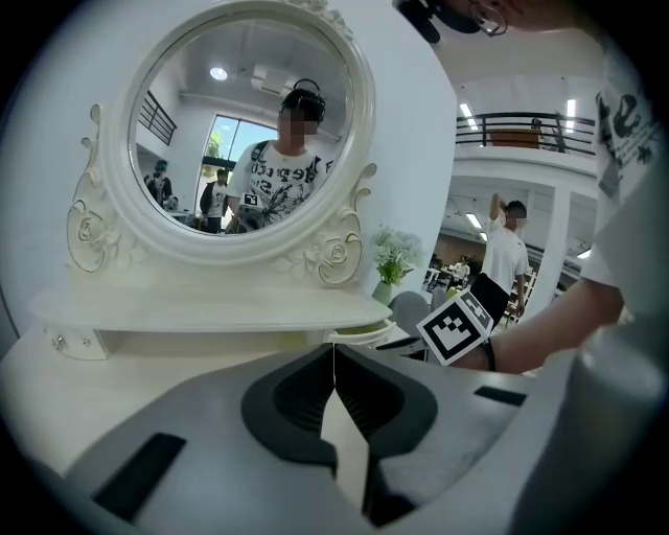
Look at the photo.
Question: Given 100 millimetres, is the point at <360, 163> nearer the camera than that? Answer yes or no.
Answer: No

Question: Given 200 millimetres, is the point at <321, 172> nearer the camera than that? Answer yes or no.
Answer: No

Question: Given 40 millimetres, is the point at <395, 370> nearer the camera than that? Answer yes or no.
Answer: No

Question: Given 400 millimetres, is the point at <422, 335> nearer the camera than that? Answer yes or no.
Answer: Yes

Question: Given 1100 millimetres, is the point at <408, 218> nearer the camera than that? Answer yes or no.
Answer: Yes

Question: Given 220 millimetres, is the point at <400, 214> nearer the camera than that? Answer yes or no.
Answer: No

